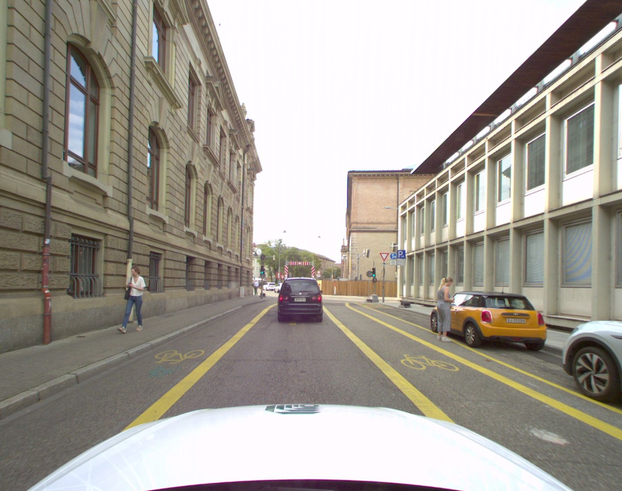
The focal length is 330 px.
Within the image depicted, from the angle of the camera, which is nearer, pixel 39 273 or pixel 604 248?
pixel 39 273

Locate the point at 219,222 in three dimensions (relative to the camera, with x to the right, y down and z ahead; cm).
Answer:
(-696, -166, 2460)

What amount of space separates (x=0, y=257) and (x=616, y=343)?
388 inches

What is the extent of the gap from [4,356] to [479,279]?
61.9ft

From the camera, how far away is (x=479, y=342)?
8.33m

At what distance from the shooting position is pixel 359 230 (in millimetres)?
49935

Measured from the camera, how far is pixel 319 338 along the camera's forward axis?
28.6 ft

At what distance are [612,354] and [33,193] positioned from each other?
1018 centimetres

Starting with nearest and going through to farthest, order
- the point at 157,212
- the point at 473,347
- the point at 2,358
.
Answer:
1. the point at 2,358
2. the point at 473,347
3. the point at 157,212

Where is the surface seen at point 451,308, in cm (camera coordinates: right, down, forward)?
(409, 186, 984)

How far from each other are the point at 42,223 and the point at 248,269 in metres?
28.5

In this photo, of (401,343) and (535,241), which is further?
(535,241)

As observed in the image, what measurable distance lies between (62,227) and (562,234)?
15478mm

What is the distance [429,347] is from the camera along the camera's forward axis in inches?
317

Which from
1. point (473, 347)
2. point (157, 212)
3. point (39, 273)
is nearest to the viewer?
point (39, 273)

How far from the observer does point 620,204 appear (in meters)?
10.3

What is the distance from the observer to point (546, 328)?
27.1ft

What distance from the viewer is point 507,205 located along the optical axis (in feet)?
51.4

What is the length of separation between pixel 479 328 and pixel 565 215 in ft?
22.1

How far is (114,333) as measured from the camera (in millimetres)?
8139

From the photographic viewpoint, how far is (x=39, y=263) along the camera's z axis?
6600 mm

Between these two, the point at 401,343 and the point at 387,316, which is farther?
the point at 387,316

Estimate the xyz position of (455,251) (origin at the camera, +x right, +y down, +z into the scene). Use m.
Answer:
(8.50, 0.43, 20.26)
